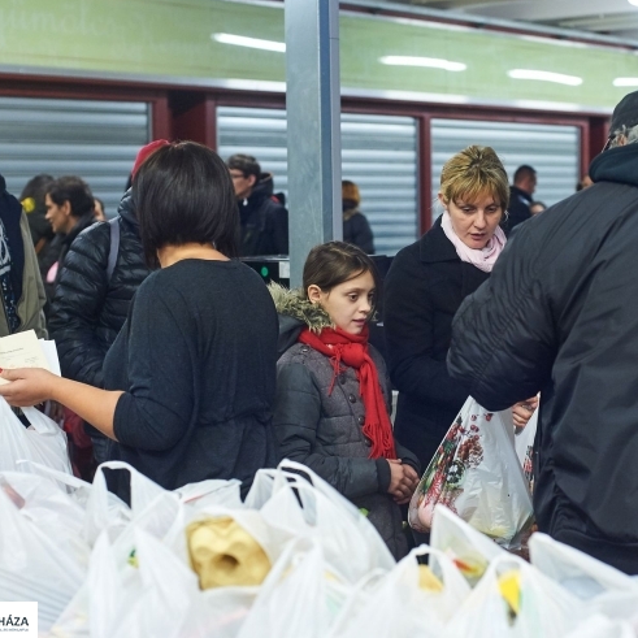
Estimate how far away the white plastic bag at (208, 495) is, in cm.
223.7
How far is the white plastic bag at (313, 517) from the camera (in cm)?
193.7
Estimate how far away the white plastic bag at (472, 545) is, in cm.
182.5
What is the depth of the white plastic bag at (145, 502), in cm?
219.9
